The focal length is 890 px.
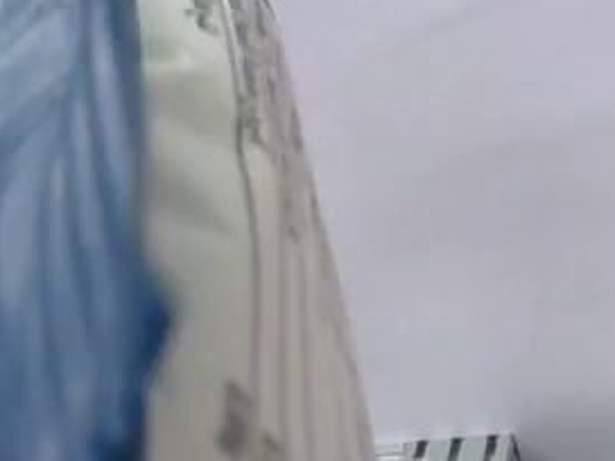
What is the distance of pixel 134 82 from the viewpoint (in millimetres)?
64

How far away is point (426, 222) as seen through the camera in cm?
64.3

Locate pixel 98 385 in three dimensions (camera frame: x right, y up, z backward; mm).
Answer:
(-14, -10, -57)

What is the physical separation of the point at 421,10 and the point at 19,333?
54.5 cm

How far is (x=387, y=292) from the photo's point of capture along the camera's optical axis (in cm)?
67.7

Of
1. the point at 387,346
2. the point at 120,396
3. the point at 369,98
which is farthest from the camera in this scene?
the point at 387,346

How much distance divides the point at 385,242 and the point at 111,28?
59.7 cm

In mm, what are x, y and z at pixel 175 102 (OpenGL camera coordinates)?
(-10, 9, -65)

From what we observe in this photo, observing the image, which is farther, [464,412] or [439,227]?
[464,412]

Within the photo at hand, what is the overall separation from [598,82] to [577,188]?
2.77 inches

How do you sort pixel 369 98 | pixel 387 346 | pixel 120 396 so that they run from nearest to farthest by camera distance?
pixel 120 396 → pixel 369 98 → pixel 387 346

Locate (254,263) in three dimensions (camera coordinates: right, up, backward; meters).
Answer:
(-0.004, -0.002, -0.065)

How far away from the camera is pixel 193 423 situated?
0.058 m

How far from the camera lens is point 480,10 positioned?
0.570 metres

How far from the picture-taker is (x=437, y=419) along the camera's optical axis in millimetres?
718

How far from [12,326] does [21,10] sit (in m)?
0.026

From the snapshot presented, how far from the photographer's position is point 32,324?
0.061 m

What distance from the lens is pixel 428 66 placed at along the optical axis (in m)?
0.593

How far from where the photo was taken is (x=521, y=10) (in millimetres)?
563

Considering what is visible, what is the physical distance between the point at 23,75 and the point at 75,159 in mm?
11

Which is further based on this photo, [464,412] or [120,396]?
[464,412]

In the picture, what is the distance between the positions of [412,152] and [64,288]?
0.572 m

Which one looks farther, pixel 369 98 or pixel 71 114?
pixel 369 98
